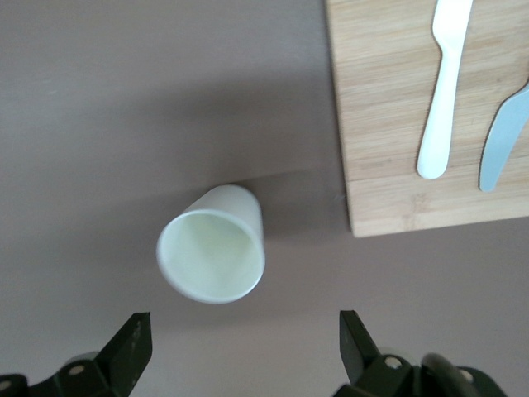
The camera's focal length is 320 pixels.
- Where is the wooden cutting board at pixel column 386, row 53 left-right relative to the gripper fingers, and how far, in m? Format: JSON Use signs: + is right.
- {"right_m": 0.100}
- What is the projected distance from the fingertips to the wooden cutting board at pixel column 386, row 53 along the approach direction, in m? Format: JSON
- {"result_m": 0.089}
